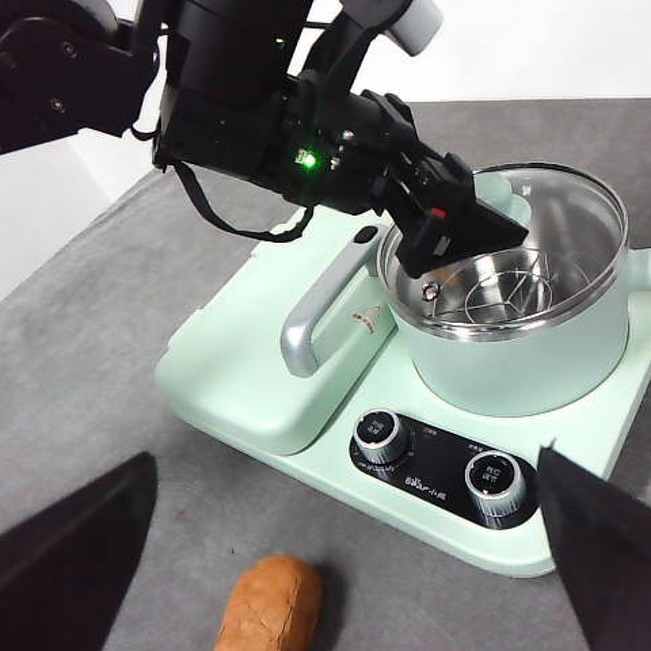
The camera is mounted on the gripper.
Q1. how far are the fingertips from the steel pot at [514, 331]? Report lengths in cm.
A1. 24.0 cm.

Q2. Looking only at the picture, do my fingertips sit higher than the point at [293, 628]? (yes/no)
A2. Yes.

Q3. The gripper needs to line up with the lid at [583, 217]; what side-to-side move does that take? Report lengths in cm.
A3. Right: 15.3 cm.

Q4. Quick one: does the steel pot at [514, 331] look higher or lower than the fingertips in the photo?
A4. Higher.

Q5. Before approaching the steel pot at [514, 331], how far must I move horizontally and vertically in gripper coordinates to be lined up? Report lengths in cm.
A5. Right: 9.4 cm; down: 5.6 cm.

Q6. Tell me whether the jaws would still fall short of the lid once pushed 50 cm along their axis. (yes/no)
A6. No.

